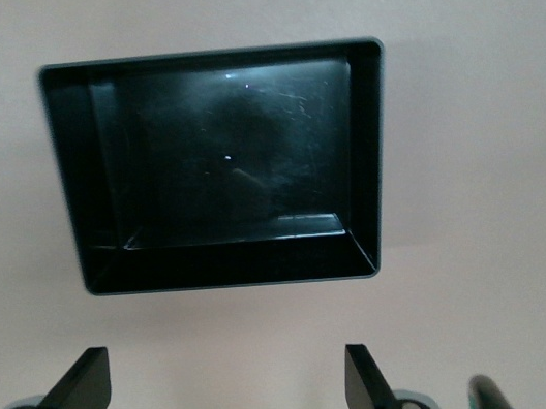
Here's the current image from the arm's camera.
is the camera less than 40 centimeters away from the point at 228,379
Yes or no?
no
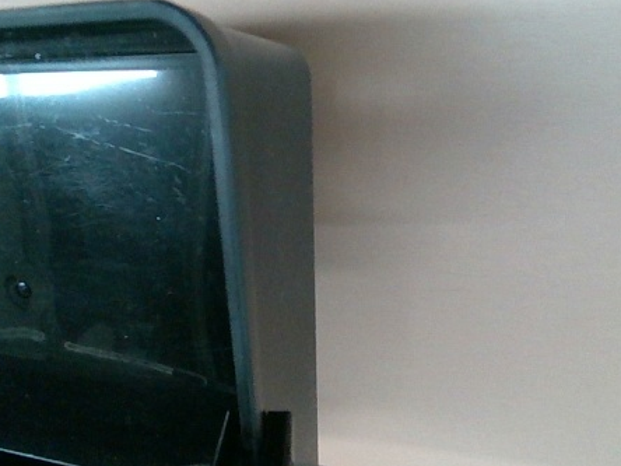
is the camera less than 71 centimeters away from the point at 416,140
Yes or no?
yes
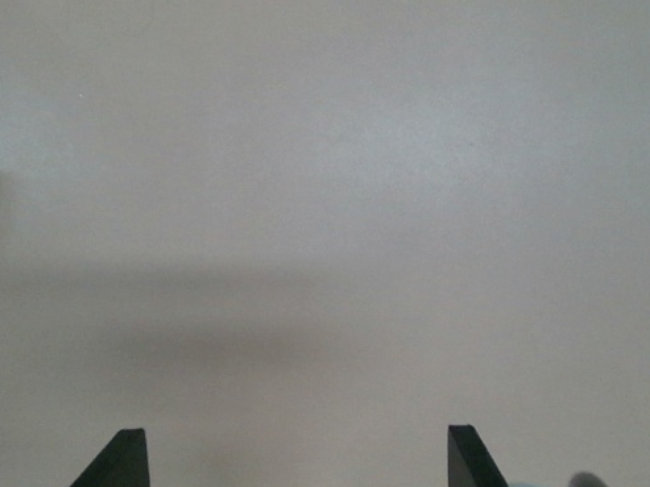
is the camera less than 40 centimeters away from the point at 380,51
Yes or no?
no
